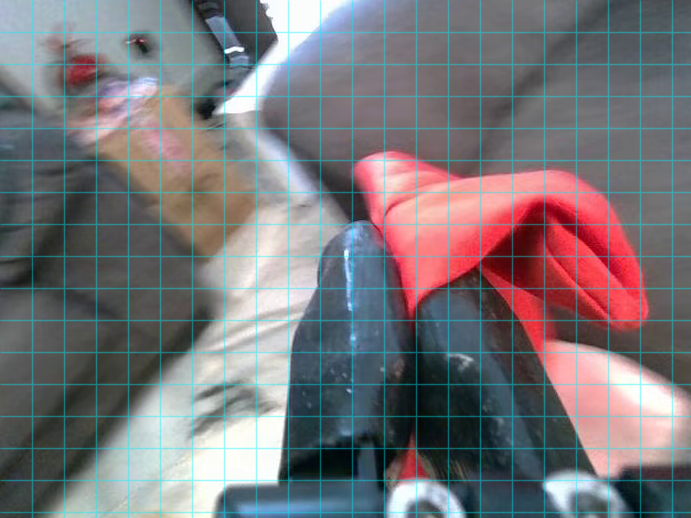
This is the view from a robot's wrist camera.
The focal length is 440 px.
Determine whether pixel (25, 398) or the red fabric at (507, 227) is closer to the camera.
Of pixel (25, 398) and the red fabric at (507, 227), the camera is closer to the red fabric at (507, 227).

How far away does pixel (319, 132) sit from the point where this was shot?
The depth of pixel (319, 132) is 18.5 inches.

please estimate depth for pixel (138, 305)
The range from the camera to pixel (138, 305) is 36.3 inches.

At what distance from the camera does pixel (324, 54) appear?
Along the camera's viewing axis, pixel (324, 54) is 18.8 inches out.

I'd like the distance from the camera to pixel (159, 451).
The camera is separated from pixel (159, 451) by 37.7 inches.

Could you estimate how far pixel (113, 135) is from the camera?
Pixel (113, 135) sits 38.6 inches from the camera.

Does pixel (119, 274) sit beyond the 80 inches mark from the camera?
No.

